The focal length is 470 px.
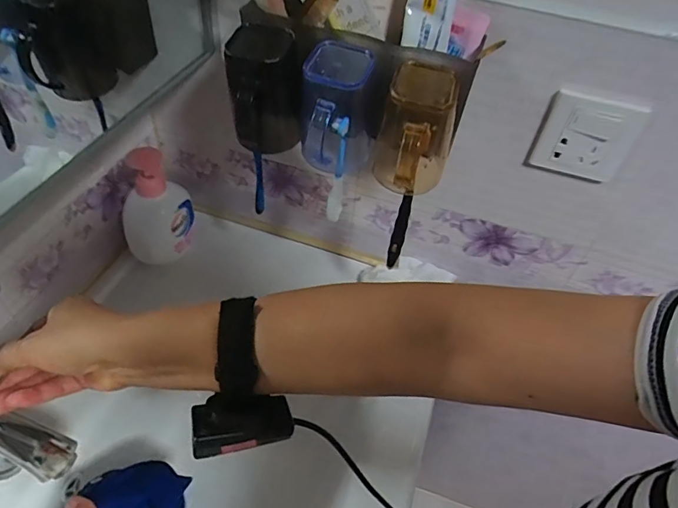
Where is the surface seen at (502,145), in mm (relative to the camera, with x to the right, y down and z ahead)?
(184, -122, 532)

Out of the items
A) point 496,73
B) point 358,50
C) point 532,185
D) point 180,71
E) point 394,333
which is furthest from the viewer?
point 180,71

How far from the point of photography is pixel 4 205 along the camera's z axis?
2.493 feet

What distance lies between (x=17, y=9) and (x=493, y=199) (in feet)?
1.789

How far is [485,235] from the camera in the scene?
0.625m

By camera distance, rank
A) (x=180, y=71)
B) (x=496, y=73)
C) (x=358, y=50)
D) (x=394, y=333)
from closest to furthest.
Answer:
(x=394, y=333), (x=358, y=50), (x=496, y=73), (x=180, y=71)

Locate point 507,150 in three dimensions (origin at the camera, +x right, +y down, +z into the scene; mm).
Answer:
(190, -117, 533)

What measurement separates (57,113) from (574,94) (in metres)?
0.725

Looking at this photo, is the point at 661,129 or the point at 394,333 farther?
the point at 661,129

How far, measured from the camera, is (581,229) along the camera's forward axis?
1.877ft

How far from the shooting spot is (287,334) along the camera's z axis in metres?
0.305

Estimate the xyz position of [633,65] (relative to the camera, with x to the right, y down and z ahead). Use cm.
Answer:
(26.9, -17.2, 43.2)

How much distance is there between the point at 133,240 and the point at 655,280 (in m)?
0.674

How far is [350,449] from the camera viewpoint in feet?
1.740

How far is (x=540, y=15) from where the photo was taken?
17.17 inches

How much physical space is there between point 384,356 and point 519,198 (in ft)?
1.166

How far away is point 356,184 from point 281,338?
37.5cm

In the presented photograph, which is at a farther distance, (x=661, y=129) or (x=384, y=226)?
(x=384, y=226)

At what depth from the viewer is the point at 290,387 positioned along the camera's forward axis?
31.9 cm

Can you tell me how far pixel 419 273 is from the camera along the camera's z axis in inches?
26.86

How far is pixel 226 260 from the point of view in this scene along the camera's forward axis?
729 millimetres

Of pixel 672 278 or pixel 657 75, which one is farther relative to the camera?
pixel 672 278

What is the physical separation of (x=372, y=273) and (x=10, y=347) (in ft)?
1.494
